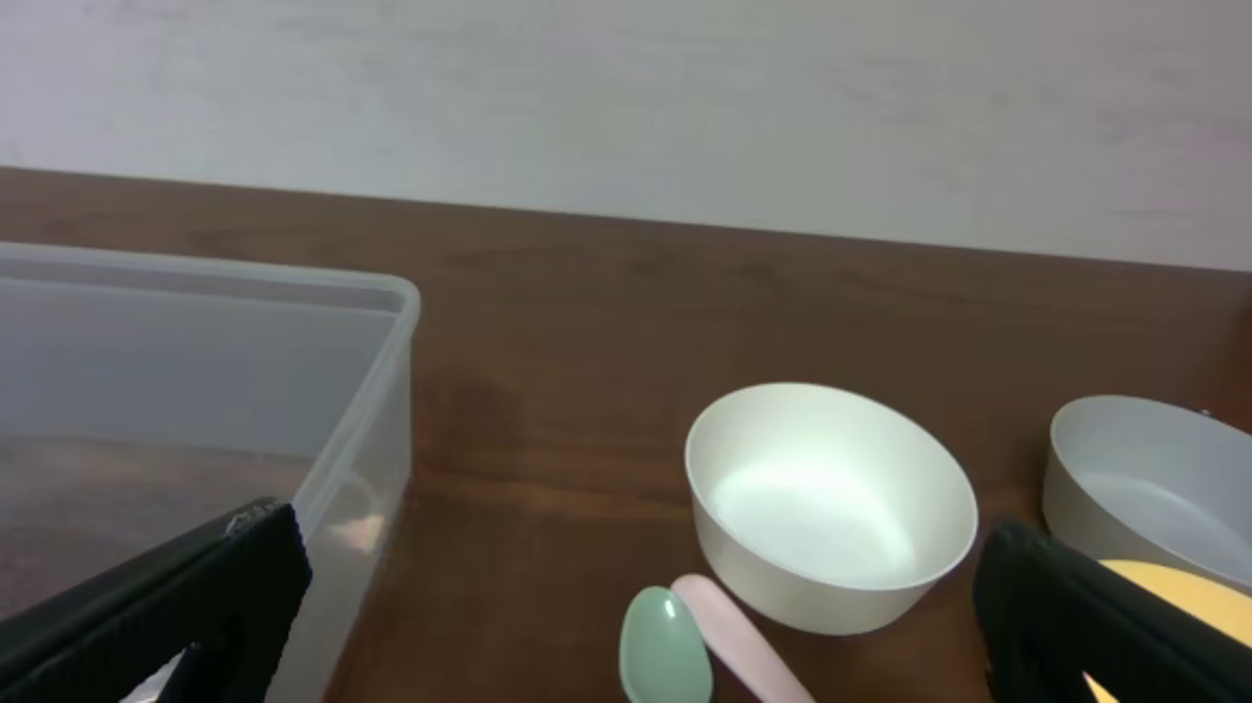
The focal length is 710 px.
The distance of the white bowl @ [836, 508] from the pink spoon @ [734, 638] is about 3.8 in.
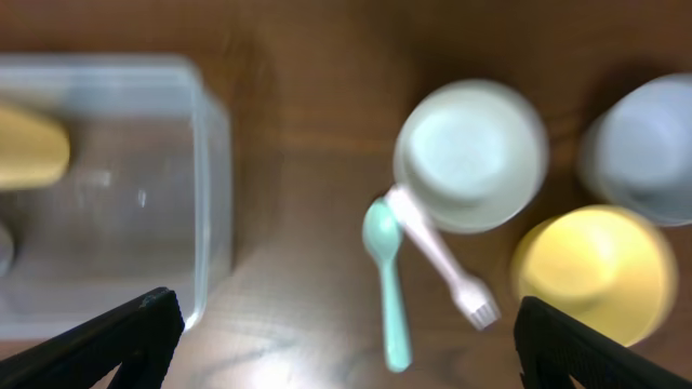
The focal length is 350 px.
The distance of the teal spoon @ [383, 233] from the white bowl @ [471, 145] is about 4.7 in.
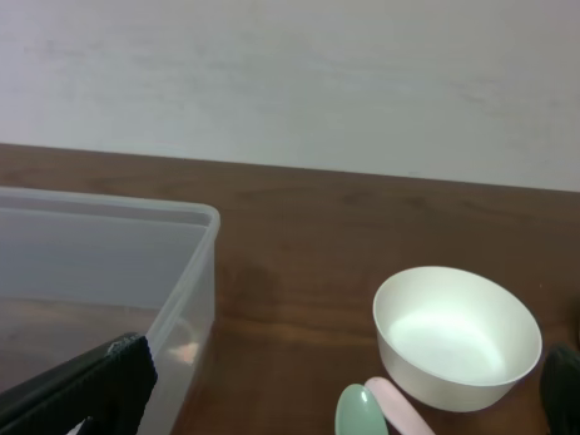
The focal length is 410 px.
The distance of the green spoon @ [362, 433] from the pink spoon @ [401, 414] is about 1.2 in.
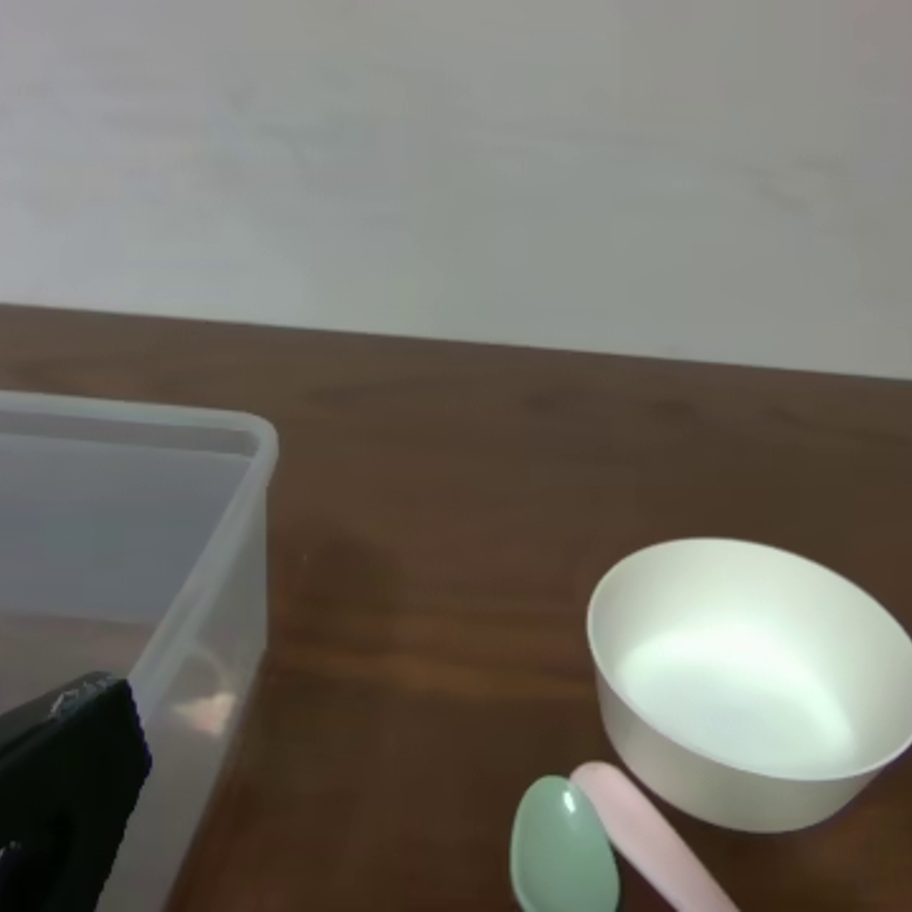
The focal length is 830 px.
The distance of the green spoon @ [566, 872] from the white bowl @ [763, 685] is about 4.9 in.
